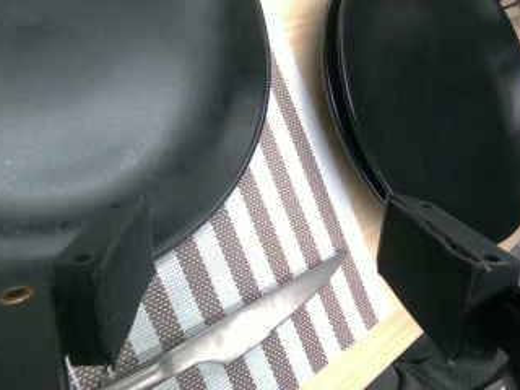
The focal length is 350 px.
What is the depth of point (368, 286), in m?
0.223
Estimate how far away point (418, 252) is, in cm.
8.4
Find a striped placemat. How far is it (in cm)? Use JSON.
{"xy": [281, 225], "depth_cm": 19.9}
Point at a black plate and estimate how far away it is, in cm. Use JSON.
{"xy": [72, 106], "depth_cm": 15.0}
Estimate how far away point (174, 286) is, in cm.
16.8
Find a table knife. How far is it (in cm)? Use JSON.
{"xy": [225, 342], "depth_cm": 17.3}
